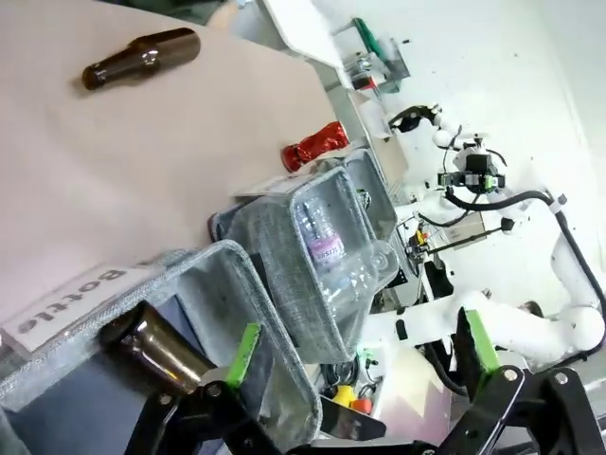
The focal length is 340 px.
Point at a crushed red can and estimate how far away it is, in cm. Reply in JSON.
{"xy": [331, 137], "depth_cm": 59.7}
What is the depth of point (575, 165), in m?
2.159
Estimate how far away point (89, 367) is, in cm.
21.9
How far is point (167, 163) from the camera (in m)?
0.371
